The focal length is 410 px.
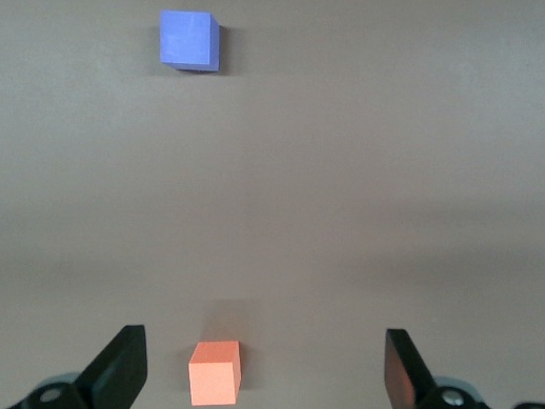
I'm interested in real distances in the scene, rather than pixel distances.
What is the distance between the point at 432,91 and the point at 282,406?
0.516 m

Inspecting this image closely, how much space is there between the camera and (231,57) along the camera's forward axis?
538mm

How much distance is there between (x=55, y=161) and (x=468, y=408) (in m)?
0.600

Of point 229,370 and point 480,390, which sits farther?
point 480,390

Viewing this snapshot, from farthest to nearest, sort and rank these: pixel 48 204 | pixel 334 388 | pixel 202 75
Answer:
pixel 334 388, pixel 48 204, pixel 202 75

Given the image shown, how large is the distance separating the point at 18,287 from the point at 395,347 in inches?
24.98

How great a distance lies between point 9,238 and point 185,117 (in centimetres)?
30.8

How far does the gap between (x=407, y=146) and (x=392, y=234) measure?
127 mm

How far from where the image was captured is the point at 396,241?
0.577 metres

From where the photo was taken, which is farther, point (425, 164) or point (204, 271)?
point (204, 271)

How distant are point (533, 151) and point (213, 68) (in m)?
0.455

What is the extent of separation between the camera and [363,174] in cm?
56.1

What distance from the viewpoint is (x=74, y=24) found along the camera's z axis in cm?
53.8

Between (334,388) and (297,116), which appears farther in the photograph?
(334,388)

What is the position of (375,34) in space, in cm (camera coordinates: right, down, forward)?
(13.6, -22.7, 52.4)

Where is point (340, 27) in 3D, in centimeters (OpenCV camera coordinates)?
(9.0, -23.4, 52.4)

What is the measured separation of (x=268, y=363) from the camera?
623 millimetres

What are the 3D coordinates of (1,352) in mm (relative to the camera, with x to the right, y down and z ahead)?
(-402, 220, 635)

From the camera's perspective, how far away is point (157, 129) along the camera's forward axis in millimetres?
561

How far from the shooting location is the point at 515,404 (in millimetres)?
620

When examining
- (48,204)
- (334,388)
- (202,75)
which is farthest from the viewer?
(334,388)

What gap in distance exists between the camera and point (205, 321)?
61.4 centimetres

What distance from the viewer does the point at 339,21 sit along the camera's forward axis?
523 millimetres
